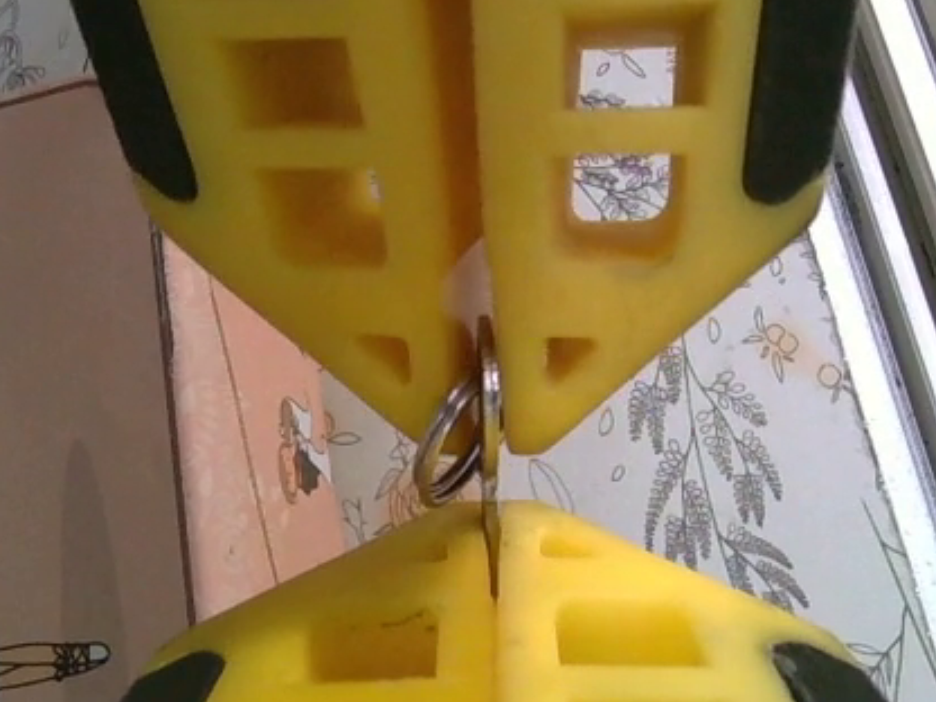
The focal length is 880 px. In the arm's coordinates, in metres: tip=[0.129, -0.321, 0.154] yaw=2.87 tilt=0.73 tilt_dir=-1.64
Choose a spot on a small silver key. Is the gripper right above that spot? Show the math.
Small silver key: pixel (491, 444)
Where the gripper would land: (592, 499)
Error right in the image ≈ 0.002 m
Error up in the image ≈ 0.011 m
Image right, in the arm's axes = (cos(yaw), sin(yaw)) = (cos(2.87), sin(2.87)) = (-0.963, 0.268)
Image up, in the arm's axes = (-sin(yaw), cos(yaw)) = (-0.268, -0.963)
Move = error right * image right + error up * image up = 0.002 * (-0.963, 0.268) + 0.011 * (-0.268, -0.963) = (-0.005, -0.010) m
Goal = tip + move = (0.129, -0.321) + (-0.005, -0.010) = (0.124, -0.331) m
Length of the move = sqrt((-0.005)^2 + (-0.010)^2) = 0.011 m
Lined up (within 0.02 m)? 0.011 < 0.02, so yes
